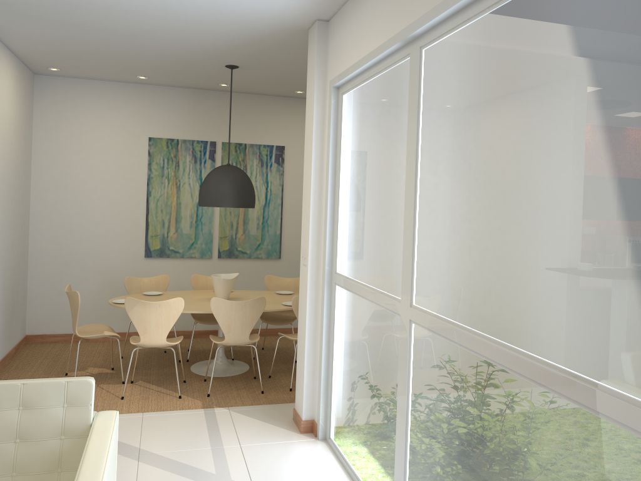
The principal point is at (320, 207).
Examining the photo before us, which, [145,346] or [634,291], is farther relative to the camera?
[145,346]

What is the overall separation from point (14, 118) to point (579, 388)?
588 cm

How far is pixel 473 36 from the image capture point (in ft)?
7.76

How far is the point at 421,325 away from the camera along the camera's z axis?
2731mm

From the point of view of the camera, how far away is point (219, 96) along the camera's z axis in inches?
282

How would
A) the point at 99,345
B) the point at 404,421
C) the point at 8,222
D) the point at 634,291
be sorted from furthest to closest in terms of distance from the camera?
the point at 99,345 > the point at 8,222 > the point at 404,421 > the point at 634,291

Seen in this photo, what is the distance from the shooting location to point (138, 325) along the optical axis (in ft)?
16.1

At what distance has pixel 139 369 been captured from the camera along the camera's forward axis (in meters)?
5.75

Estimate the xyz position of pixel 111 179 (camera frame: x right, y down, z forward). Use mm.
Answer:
(-2565, -348, 6810)

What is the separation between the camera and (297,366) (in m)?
4.49

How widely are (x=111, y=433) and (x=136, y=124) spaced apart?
5.09 m

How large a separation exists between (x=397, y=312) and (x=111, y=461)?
154 centimetres

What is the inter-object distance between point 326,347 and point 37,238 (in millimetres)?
4249

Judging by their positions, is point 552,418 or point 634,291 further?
point 552,418

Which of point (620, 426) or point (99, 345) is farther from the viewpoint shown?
point (99, 345)

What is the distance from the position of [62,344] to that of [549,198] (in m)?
6.33

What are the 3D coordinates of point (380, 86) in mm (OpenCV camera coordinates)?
(367, -736, 3370)

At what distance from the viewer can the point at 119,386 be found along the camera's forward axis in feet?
17.0

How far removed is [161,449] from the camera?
3916mm

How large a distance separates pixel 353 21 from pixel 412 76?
1.00 meters

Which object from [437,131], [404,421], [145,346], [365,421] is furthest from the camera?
[145,346]

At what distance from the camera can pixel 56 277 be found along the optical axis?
21.8 ft

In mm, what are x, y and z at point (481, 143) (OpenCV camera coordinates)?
(661, -266, 2280)
